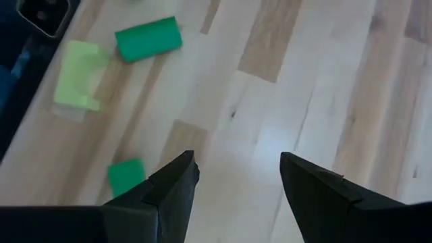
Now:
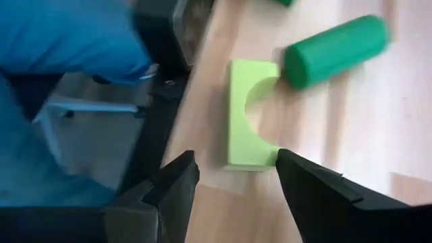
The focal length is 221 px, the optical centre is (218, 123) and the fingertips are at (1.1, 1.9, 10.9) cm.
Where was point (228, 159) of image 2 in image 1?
[53, 99]
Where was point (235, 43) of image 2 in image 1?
[95, 22]
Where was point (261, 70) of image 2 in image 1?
[84, 48]
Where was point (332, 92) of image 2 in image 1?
[155, 63]
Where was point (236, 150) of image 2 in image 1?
[61, 94]
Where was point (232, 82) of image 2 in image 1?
[65, 54]
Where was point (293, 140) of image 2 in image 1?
[119, 93]
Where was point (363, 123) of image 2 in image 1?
[169, 86]
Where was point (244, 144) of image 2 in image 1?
[67, 92]
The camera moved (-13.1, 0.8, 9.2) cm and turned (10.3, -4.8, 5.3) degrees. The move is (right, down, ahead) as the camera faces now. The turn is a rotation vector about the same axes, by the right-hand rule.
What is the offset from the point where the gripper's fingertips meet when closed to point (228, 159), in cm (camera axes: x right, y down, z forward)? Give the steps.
Match in image 1: (53, 99)
Lens distortion: small
Without the rotation = (53, 99) rotated by (-10.3, 4.8, -5.3) degrees = (80, 153)
Disparity in x = 80 - 228 = -148 px
Pixels from centre = 80 - 218 = -138 px
Depth = (focal length · move right - pixels from centre · move ahead) / disparity = (221 · (-13.1) - (-138) · 9.2) / (-148) = (-2895.1 - (-1269.6)) / (-148) = -1625.5 / (-148) = 11.0 cm
Right of the camera = (x - centre x) · depth / focal length = (228 - 218) · 11.0 / 221 = 0.5 cm
Down from the camera = (y - centre y) · depth / focal length = (159 - 123) · 11.0 / 221 = 1.8 cm
Offset = (right, down, depth) - fingertips = (0.5, 1.8, 11.0) - (1.1, 1.9, 10.9) = (-0.6, -0.1, 0.1) cm
Would the fingertips close on that exact spot? yes
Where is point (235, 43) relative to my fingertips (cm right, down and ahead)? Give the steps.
Match in image 1: (95, 22)
Lens distortion: small
Without the rotation = (95, 22) rotated by (-10.3, 4.8, -5.3) degrees = (118, 79)
Disparity in x = 118 - 235 = -117 px
Pixels from centre = 118 - 218 = -100 px
Depth = (focal length · move right - pixels from centre · move ahead) / disparity = (221 · (-13.1) - (-100) · 9.2) / (-117) = (-2895.1 - (-920)) / (-117) = -1975.1 / (-117) = 16.9 cm
Right of the camera = (x - centre x) · depth / focal length = (235 - 218) · 16.9 / 221 = 1.3 cm
Down from the camera = (y - centre y) · depth / focal length = (43 - 123) · 16.9 / 221 = -6.1 cm
Offset = (right, down, depth) - fingertips = (1.3, -6.1, 16.9) - (1.1, 1.9, 10.9) = (0.2, -8.0, 6.0) cm
Would the fingertips close on that exact spot? no
